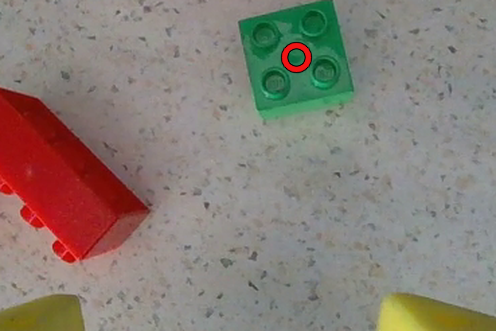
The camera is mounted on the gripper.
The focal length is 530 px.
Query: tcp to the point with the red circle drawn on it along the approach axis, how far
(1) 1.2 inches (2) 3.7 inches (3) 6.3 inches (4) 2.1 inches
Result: (2)
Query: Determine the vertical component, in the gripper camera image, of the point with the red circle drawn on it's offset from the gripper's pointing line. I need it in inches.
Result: 0.7 inches up
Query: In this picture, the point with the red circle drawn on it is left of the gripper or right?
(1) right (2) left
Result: (1)
